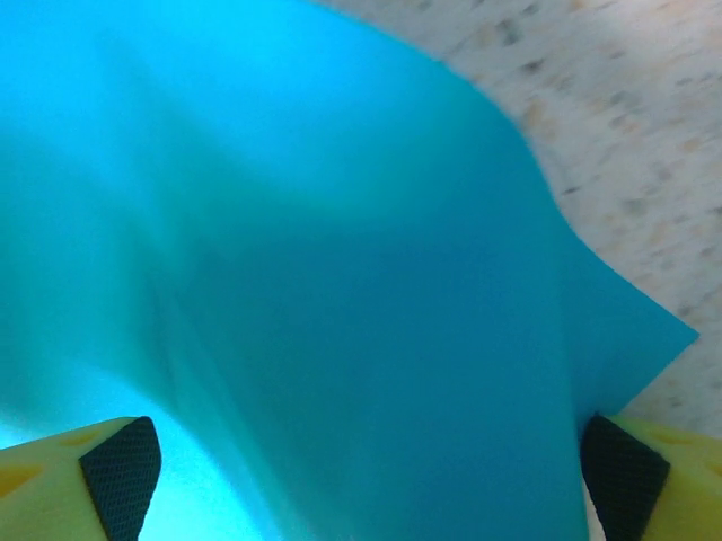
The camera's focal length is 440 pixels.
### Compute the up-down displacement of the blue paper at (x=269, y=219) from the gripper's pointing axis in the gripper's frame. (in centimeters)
up: 4.1

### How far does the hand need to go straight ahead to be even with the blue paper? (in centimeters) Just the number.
2.3

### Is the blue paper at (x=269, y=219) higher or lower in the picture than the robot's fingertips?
higher

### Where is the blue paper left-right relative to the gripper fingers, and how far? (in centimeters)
left: 2.2

